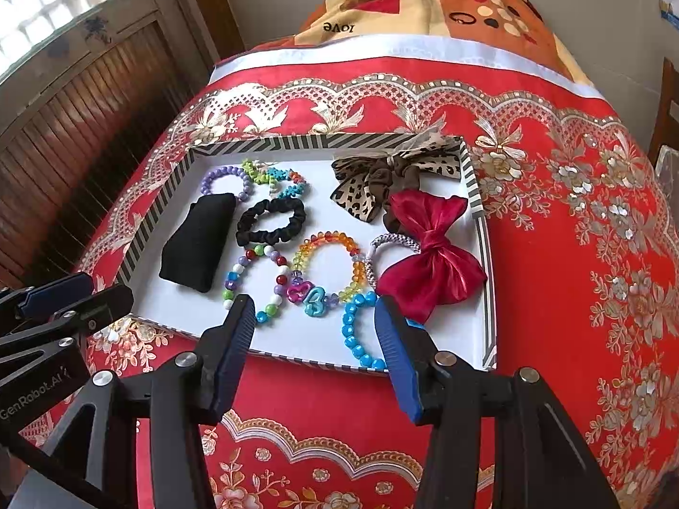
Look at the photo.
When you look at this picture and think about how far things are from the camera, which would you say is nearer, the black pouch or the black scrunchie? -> black pouch
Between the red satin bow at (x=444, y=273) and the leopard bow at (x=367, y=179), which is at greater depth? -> leopard bow
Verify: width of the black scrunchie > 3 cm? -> yes
